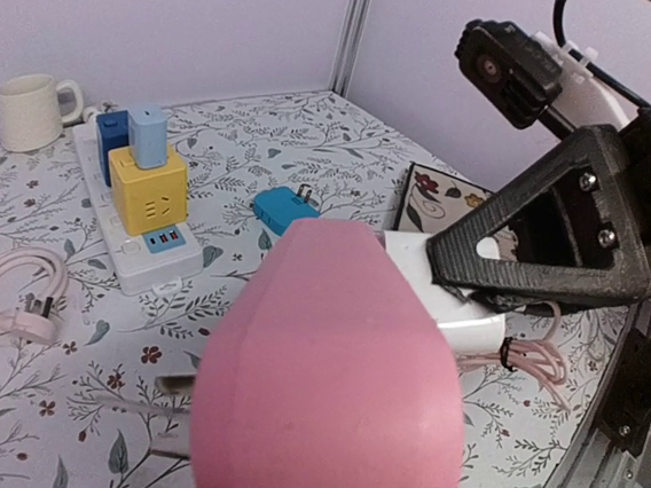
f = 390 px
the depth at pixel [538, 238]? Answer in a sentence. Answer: Looking through the camera, pixel [538, 238] is about 15.3 cm away.
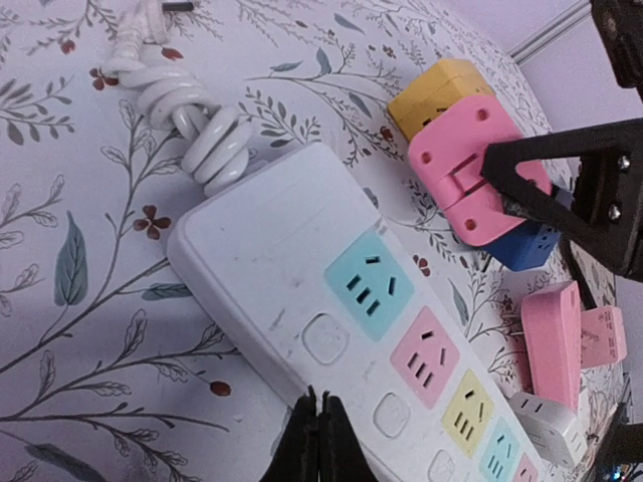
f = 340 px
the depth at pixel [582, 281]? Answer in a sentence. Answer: Looking through the camera, pixel [582, 281] is about 33.6 cm away.
